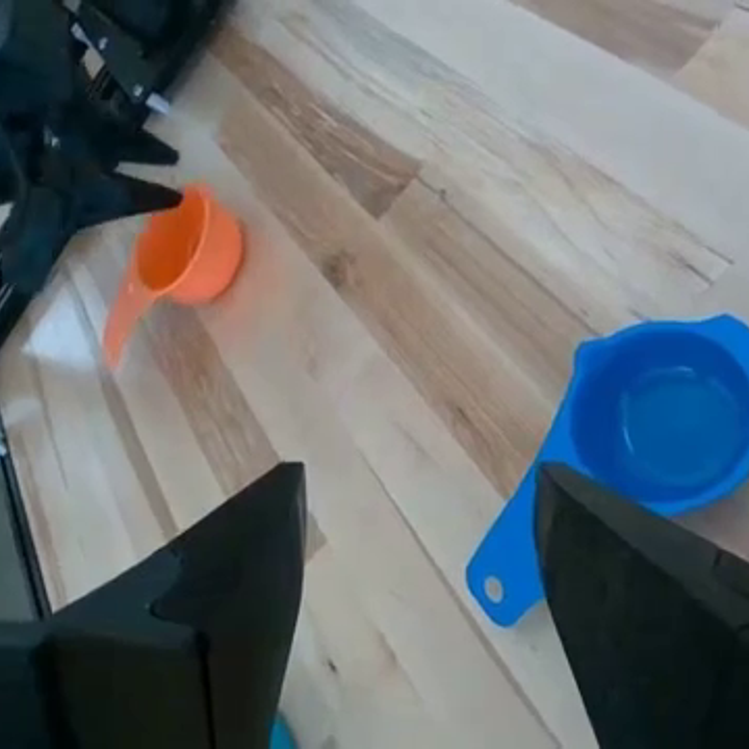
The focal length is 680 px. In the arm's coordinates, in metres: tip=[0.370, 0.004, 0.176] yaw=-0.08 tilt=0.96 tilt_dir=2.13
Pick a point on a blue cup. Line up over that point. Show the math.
Blue cup: at (658, 429)
Going straight down, the gripper lands at: (720, 571)
Error right in the image ≈ -0.011 m
Error up in the image ≈ 0.052 m
Image right, in the arm's axes = (cos(yaw), sin(yaw)) = (cos(-0.08), sin(-0.08)) = (0.997, -0.080)
Image up, in the arm's axes = (-sin(yaw), cos(yaw)) = (0.080, 0.997)
Move = error right × image right + error up × image up = -0.011 × (0.997, -0.080) + 0.052 × (0.080, 0.997) = (-0.007, 0.053) m
New position = tip + move = (0.370, 0.004) + (-0.007, 0.053) = (0.363, 0.057) m
Length of the move = √((-0.007)² + 0.053²) = 0.053 m
Lined up already (within 0.02 m)? 0.053 ≥ 0.02, so no
